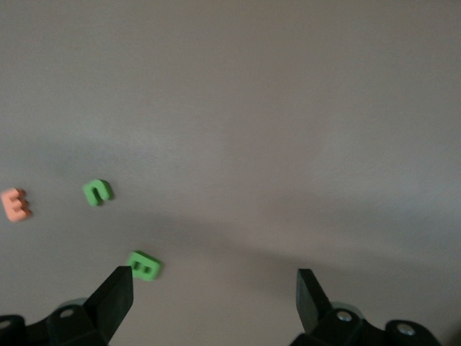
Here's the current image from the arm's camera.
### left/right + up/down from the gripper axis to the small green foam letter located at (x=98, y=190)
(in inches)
5.2in left / 1.4in up

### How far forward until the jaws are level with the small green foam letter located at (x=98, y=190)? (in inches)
5.2in

